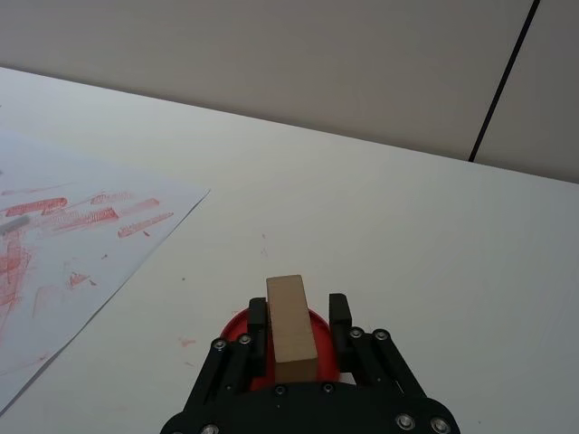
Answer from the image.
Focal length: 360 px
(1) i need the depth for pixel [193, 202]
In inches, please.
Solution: 11.7 inches
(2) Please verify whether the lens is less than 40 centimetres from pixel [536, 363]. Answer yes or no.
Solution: yes
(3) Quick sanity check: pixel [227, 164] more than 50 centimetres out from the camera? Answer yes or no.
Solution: no
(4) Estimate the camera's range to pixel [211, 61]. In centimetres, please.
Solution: 38.9 centimetres
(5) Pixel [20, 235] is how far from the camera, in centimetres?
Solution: 26.1 centimetres
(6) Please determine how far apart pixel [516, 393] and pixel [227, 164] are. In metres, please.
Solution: 0.275 metres
